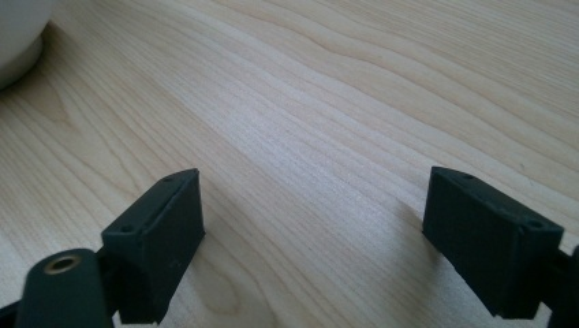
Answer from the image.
<question>What's the depth to the spot at column 520, row 276?</question>
<answer>Approx. 6.0 centimeters</answer>
<question>How far away from the viewer does the bowl at column 18, row 36 sit?</question>
<answer>Approx. 13.5 centimeters</answer>
<question>dist the spot at column 247, row 297 to the bowl at column 18, row 36?</question>
<answer>Approx. 15.4 centimeters</answer>
<question>Camera-to-spot at column 451, row 222 range?</question>
<answer>Approx. 7.9 centimeters</answer>
<question>What is the depth value of the spot at column 269, row 90?</question>
<answer>Approx. 14.1 centimeters</answer>
